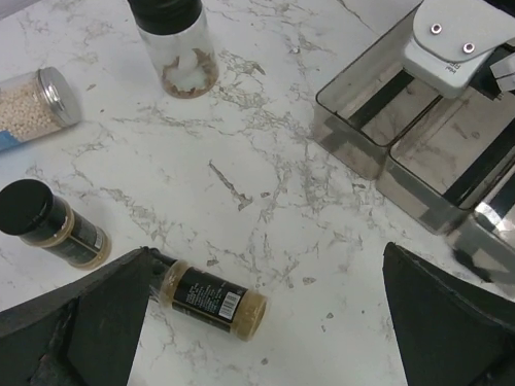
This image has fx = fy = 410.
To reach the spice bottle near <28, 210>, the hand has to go left.
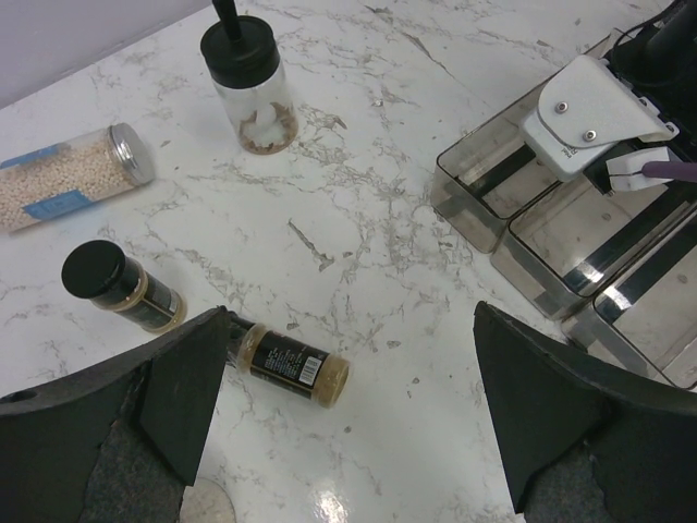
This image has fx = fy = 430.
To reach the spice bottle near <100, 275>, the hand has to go left.
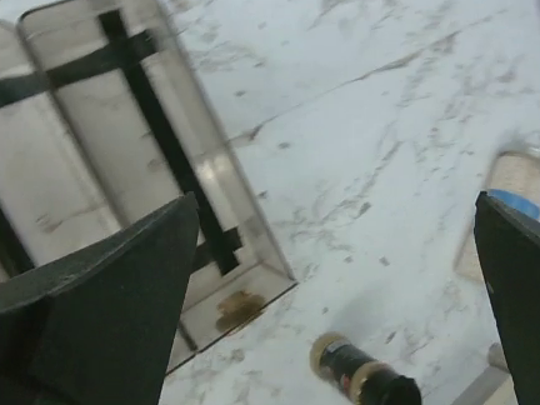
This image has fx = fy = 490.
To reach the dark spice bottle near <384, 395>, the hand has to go right.
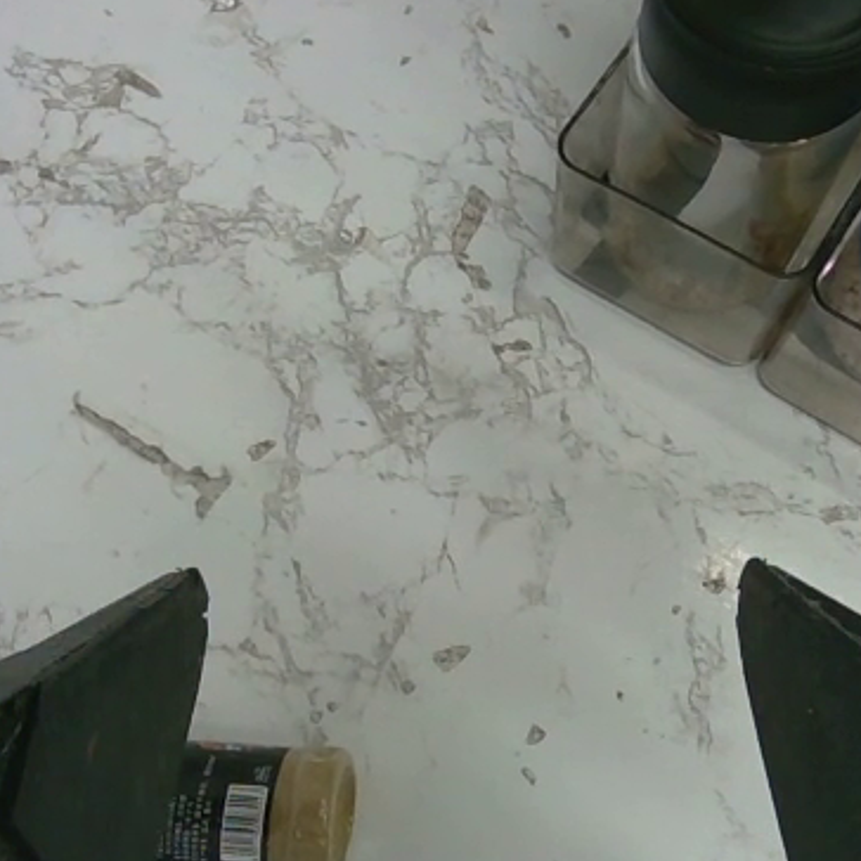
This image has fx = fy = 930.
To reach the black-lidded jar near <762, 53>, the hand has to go right.
